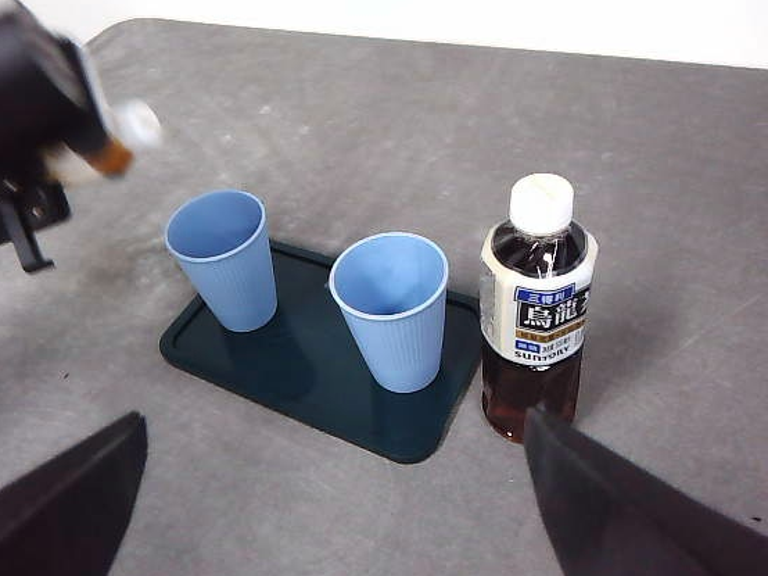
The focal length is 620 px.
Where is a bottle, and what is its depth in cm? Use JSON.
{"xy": [538, 254], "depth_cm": 33.1}
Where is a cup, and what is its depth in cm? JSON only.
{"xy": [387, 285], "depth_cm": 48.5}
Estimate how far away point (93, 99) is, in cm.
33.9
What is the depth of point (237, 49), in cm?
92.9
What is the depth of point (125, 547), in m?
0.446
